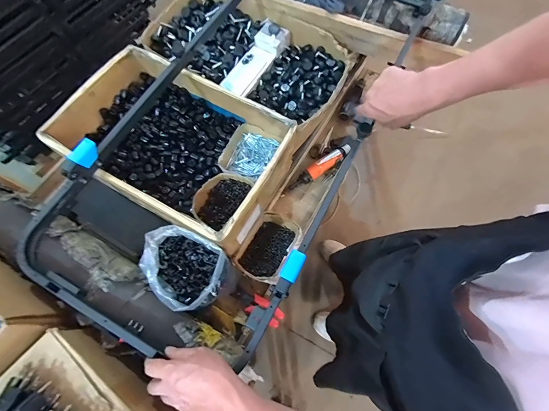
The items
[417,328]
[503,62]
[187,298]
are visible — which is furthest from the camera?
[187,298]

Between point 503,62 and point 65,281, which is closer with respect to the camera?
point 503,62

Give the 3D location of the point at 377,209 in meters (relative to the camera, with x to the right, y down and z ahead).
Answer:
(0.543, 0.021, 1.515)

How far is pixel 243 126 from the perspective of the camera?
2.674ft

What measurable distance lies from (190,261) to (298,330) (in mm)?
916

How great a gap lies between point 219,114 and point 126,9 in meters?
1.284

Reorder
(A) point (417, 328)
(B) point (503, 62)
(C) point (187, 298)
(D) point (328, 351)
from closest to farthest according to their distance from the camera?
(A) point (417, 328)
(B) point (503, 62)
(C) point (187, 298)
(D) point (328, 351)

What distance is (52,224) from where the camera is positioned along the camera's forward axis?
60.4 cm

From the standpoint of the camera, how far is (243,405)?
390mm

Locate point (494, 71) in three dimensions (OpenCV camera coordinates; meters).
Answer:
(0.292, -0.178, 0.381)

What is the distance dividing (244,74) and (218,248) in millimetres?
552

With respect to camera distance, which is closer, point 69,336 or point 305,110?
point 69,336

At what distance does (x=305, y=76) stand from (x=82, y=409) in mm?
909

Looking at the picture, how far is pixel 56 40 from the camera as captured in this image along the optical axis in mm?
1249

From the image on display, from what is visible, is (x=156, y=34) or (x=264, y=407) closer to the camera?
(x=264, y=407)

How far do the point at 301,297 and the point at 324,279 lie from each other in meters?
0.142

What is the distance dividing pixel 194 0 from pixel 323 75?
0.494 meters

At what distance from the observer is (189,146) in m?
0.823

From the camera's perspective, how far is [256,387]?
1.267 meters

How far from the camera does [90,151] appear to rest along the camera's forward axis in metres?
0.586

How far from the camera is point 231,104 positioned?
761mm

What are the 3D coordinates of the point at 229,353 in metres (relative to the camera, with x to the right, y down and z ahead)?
(-0.083, 0.274, 0.528)

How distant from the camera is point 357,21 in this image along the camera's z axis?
0.824m
